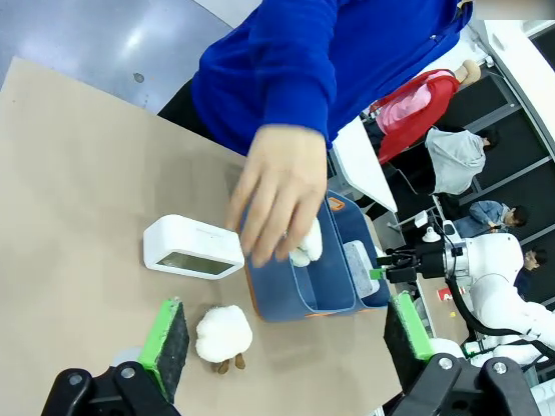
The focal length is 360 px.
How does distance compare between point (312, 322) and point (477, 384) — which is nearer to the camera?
point (477, 384)

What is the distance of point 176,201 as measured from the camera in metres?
0.545

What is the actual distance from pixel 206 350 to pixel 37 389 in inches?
8.46

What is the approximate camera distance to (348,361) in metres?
0.736

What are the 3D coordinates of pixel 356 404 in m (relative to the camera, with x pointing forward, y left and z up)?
(0.685, -0.165, -0.420)

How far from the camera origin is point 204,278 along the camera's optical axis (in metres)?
0.522

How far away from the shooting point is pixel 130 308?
1.314ft

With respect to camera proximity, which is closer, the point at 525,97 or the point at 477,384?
the point at 477,384

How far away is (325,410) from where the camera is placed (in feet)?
1.956

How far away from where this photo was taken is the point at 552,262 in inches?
135.54

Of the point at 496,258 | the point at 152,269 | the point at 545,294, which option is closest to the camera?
the point at 152,269

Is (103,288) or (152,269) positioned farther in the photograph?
(152,269)

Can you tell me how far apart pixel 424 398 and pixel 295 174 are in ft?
1.014

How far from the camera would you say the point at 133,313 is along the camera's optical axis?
401 mm

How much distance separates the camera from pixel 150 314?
419 millimetres

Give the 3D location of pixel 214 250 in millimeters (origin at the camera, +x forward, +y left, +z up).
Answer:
(460, 80, -55)

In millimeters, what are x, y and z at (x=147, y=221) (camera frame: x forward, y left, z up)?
(482, 180, -19)

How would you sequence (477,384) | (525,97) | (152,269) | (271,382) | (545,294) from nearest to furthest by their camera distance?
1. (477,384)
2. (152,269)
3. (271,382)
4. (545,294)
5. (525,97)

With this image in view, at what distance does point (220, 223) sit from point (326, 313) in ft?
0.757

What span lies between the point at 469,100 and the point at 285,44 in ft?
16.472

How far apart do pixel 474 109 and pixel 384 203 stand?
375.4cm

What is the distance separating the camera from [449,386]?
84 millimetres

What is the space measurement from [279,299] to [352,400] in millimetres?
331
